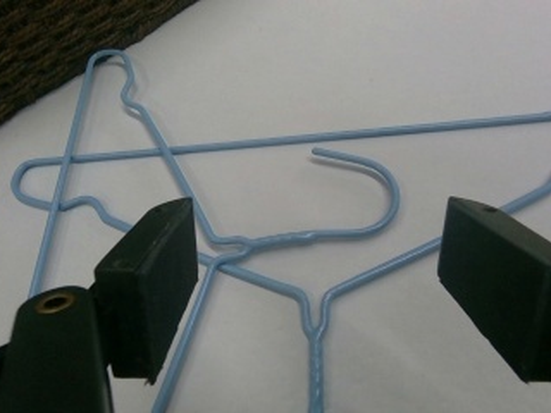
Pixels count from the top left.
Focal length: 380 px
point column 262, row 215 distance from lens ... 0.21 m
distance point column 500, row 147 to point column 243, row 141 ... 0.15 m
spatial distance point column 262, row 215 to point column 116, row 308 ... 0.14 m
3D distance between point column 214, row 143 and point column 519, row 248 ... 0.19 m
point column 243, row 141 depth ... 0.24 m
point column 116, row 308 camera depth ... 0.07 m
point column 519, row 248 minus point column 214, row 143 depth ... -0.17 m
